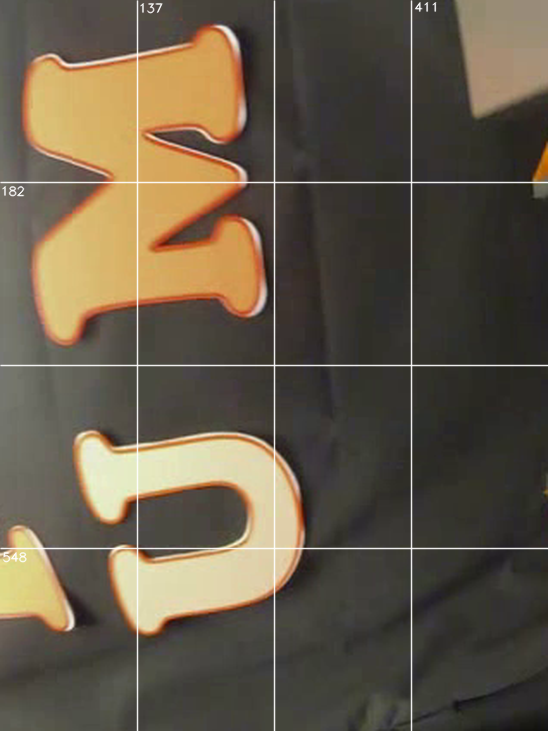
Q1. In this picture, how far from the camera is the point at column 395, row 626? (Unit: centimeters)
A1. 82.9 cm.

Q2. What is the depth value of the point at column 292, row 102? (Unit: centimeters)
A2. 65.0 cm.

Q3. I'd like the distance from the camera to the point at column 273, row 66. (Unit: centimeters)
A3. 63.6 cm.

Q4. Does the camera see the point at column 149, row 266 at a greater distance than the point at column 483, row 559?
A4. No.

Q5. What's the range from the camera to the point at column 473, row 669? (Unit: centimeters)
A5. 75.8 cm.

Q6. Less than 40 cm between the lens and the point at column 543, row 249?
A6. No.

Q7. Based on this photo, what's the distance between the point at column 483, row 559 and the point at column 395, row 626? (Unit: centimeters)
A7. 20.2 cm.

